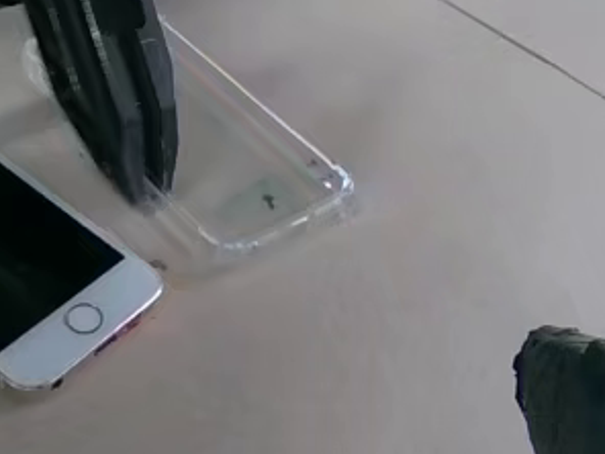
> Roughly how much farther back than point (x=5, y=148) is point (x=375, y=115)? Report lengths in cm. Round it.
~4 cm
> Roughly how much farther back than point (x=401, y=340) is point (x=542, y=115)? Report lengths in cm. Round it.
~8 cm
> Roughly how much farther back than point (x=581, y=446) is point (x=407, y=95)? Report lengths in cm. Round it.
~22 cm
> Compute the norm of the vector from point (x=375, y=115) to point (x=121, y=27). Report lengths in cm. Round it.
~10 cm
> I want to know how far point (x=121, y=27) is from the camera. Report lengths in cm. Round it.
~24 cm
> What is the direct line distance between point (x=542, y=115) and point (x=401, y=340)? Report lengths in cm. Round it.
~13 cm
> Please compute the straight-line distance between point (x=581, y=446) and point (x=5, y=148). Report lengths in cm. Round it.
~22 cm
